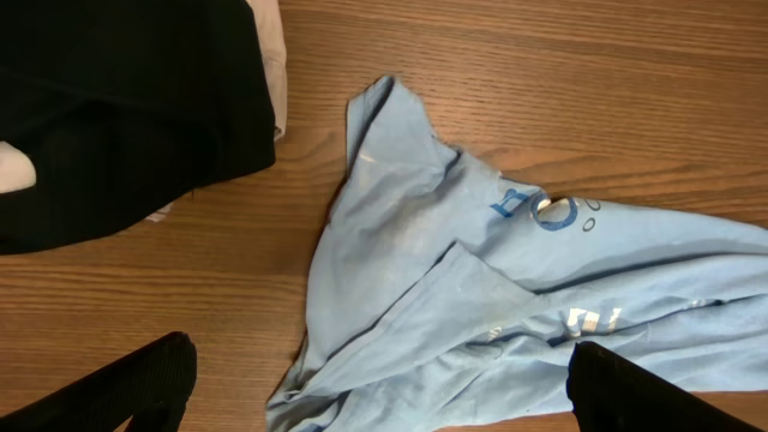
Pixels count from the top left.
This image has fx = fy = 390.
Up or down in the image to point at the black garment at (137,115)? Answer in a sentence.
=> To line up on the black garment at (137,115), the camera view shows the gripper should go up.
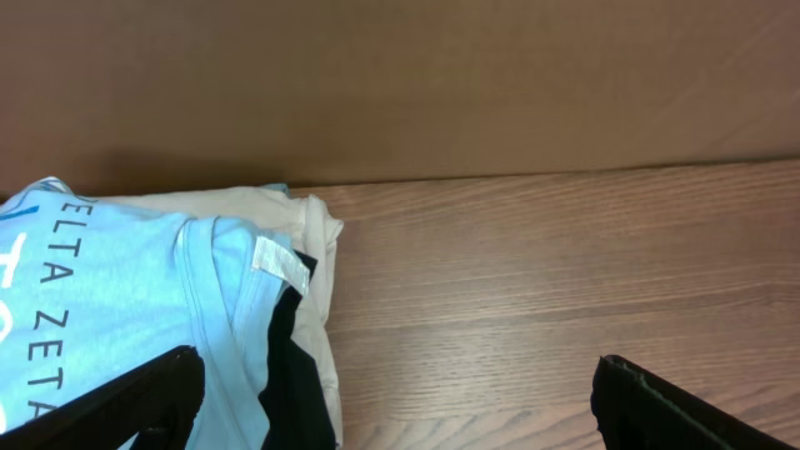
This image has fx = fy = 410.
Up or down in the image to point at the black garment at (293,399)? Answer in a sentence.
=> To line up on the black garment at (293,399), the camera view shows the gripper should go down.
